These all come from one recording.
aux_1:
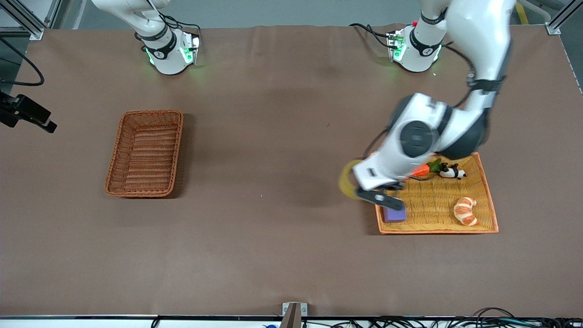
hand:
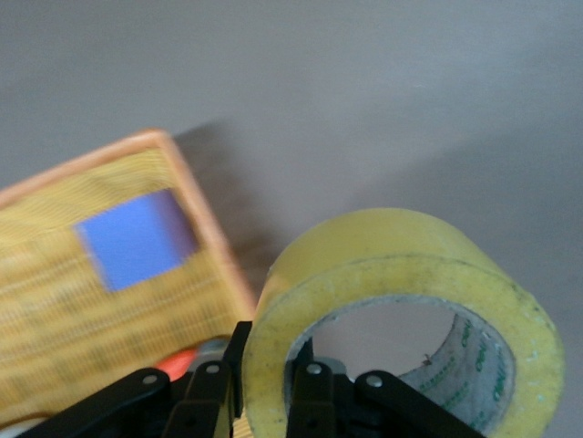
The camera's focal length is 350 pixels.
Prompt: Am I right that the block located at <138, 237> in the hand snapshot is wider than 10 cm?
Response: no

